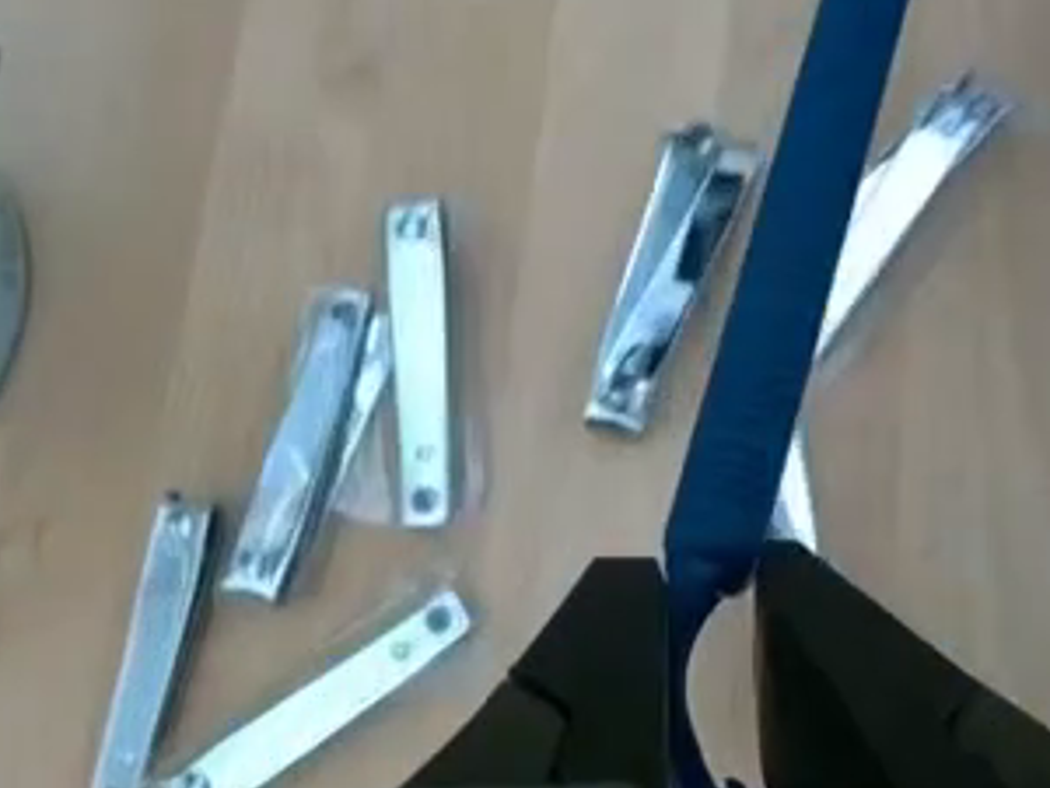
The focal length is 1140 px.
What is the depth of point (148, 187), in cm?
31.8
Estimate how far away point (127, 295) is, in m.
0.311
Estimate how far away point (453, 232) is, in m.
0.291
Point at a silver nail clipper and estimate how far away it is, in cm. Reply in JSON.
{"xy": [705, 176], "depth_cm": 27.5}
